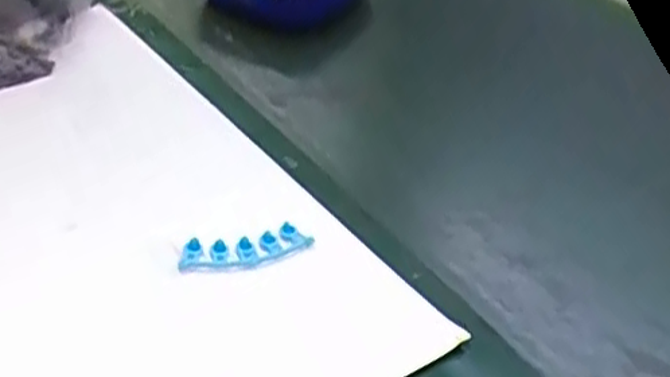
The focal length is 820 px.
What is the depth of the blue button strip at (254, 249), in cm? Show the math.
Edge pixels: (178, 261), (313, 238)
Real span ≈ 9.8 cm
Span in pixels = √((313 − 178)² + (261 − 238)²) = 137 px
Distance = focal length × real span ÷ span in pixels = 820 × 9.8 ÷ 137 = 58.7 cm
